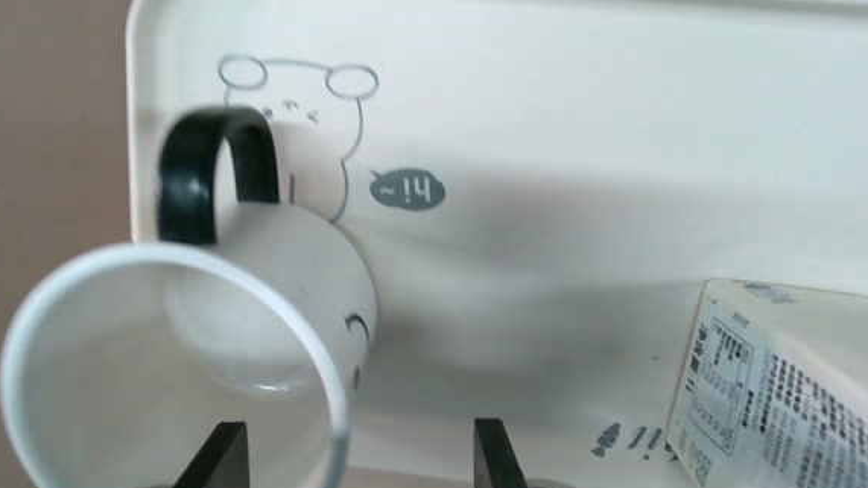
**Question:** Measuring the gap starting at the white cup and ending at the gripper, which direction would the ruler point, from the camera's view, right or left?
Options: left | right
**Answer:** right

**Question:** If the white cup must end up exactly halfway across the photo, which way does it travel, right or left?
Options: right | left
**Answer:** right

